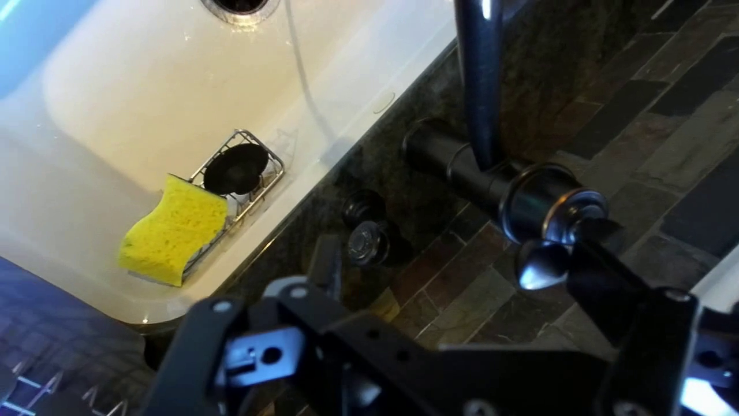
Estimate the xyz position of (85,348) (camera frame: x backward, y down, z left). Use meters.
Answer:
(-0.410, 0.134, 0.277)

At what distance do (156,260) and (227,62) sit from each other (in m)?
0.266

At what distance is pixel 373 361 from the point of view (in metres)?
0.083

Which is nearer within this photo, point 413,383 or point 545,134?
point 413,383

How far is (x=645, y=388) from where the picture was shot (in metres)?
0.074

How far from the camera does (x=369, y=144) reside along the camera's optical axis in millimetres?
449

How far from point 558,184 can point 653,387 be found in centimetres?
19.6

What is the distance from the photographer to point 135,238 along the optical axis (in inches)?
18.72

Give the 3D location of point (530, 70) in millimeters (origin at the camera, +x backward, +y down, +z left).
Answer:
(-439, -145, -165)

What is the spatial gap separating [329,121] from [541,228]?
331 mm

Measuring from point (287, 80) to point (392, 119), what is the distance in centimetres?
20.7

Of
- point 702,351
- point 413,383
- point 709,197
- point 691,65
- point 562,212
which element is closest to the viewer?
point 413,383

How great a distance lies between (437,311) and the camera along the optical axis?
0.427 meters

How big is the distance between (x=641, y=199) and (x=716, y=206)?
51 mm

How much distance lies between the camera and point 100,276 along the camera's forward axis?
459 millimetres

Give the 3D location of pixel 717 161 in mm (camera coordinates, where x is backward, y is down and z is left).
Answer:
(-304, -35, -247)

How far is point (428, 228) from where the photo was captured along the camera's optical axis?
1.649 feet

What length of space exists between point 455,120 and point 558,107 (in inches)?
4.56

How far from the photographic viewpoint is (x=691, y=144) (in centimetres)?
32.7

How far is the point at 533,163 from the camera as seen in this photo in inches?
11.11

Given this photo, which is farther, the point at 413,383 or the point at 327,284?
the point at 327,284

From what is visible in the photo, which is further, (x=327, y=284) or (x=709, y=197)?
(x=709, y=197)

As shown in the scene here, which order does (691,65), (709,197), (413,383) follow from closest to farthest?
1. (413,383)
2. (709,197)
3. (691,65)
